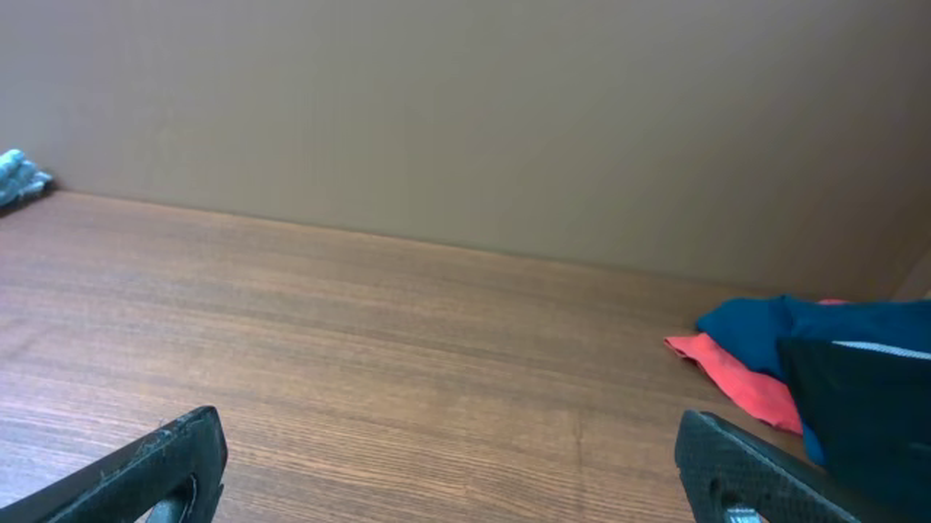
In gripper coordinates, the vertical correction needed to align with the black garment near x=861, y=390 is 161 mm down.
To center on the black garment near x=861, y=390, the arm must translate right.
